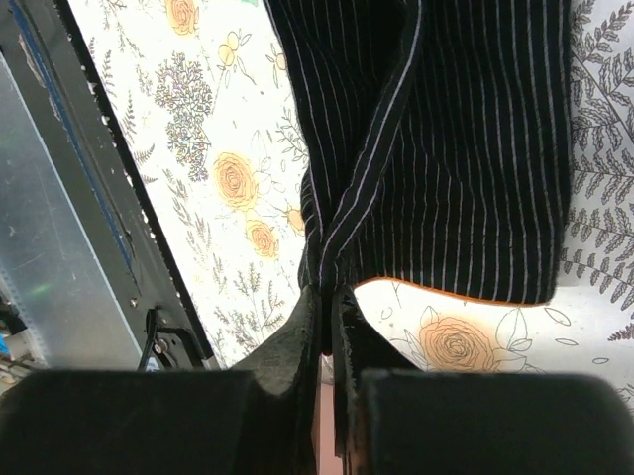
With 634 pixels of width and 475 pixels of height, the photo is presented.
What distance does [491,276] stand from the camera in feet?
0.627

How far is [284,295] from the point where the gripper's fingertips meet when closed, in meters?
0.153

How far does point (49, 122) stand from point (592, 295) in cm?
45.1

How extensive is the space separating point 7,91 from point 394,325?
443 millimetres

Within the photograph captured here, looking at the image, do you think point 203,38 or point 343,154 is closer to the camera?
point 343,154

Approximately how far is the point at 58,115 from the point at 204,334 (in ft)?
0.768

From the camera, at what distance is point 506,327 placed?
206mm

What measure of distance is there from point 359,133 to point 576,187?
0.090 m

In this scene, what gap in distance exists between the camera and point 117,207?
391 millimetres

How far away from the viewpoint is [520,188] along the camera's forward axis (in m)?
0.174

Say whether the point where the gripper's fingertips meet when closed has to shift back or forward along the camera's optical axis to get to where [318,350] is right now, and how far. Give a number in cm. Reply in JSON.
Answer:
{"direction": "back", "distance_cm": 6.1}

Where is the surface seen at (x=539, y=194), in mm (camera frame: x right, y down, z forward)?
(91, -17, 171)

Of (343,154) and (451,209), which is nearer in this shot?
(343,154)

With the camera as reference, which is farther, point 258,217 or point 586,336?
point 258,217

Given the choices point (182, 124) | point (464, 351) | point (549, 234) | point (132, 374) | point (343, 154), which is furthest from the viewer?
point (182, 124)

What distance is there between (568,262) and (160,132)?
0.272m

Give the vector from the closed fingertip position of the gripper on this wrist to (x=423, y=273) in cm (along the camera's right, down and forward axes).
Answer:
(4.7, -0.3, 5.6)

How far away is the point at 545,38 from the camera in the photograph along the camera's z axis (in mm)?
152

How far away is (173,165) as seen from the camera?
318mm

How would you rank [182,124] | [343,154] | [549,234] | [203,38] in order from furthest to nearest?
[182,124] > [203,38] > [549,234] > [343,154]

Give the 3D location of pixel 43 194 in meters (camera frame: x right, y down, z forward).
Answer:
(-0.300, -0.047, 0.476)

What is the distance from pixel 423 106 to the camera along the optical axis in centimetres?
18.2

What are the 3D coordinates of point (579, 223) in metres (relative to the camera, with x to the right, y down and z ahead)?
(0.107, -0.006, 0.170)

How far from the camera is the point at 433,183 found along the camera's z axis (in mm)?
191

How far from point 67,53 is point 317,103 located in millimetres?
299

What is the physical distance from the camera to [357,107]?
0.152 metres

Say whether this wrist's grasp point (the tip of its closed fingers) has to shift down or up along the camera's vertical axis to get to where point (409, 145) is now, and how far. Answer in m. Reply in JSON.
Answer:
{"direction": "up", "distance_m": 0.061}
